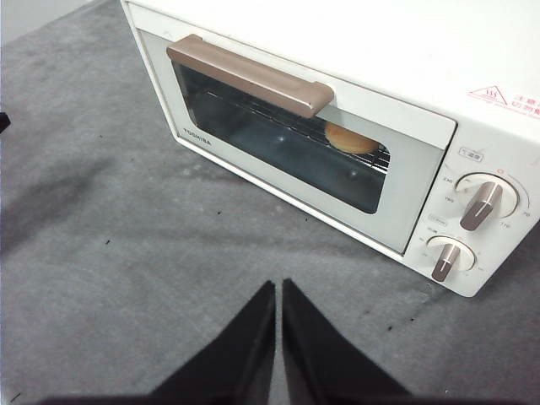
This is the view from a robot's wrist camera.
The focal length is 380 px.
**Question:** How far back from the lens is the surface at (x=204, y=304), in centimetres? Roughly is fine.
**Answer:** Somewhere near 37 centimetres.

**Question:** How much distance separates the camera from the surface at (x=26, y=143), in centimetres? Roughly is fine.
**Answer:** Close to 51 centimetres.

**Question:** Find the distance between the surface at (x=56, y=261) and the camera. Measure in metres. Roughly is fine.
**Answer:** The surface at (x=56, y=261) sits about 0.40 metres away.

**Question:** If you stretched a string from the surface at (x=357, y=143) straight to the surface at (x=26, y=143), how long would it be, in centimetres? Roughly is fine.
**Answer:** Just about 45 centimetres.

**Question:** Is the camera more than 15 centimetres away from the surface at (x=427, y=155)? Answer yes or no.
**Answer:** Yes

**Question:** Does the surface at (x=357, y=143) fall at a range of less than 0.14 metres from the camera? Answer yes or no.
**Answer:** No

